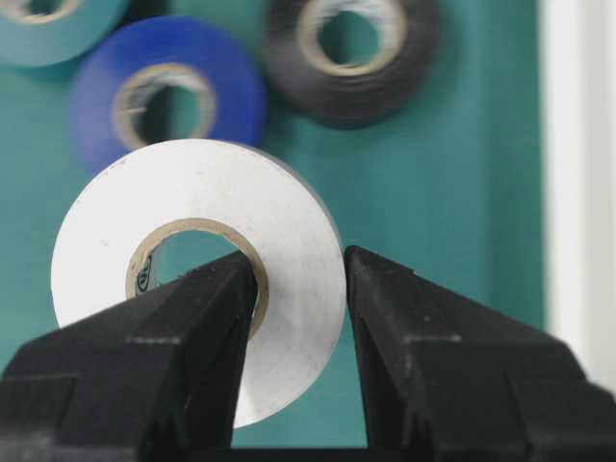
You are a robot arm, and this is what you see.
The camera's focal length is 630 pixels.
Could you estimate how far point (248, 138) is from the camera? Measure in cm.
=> 23.5 centimeters
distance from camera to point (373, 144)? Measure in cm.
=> 25.2 centimeters
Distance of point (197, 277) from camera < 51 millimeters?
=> no
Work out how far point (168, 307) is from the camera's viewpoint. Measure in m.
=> 0.104 meters
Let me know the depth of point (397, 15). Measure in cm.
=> 23.5 centimeters
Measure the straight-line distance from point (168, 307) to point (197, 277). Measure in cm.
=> 1.9 centimeters
